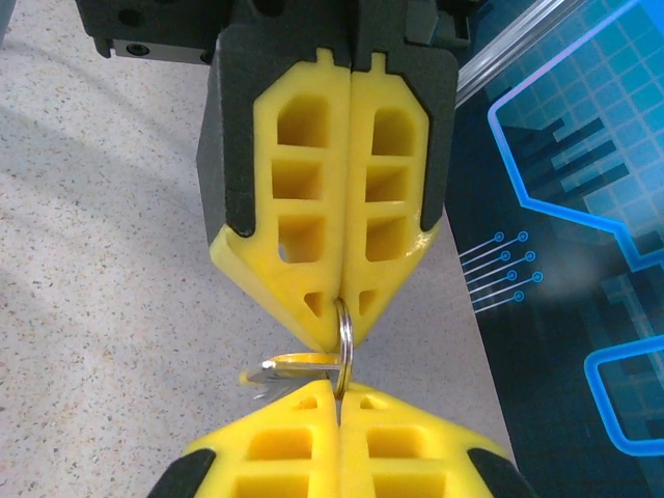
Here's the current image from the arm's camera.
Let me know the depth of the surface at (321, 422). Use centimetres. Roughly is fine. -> It's roughly 7cm from the lens.
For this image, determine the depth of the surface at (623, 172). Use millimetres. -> It's about 576mm away.
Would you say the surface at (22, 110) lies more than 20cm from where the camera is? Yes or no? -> Yes
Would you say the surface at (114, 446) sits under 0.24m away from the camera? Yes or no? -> No
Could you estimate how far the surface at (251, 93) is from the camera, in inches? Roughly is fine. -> Roughly 3in from the viewpoint.
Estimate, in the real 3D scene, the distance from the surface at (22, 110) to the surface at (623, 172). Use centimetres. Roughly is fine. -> Roughly 74cm in a straight line.
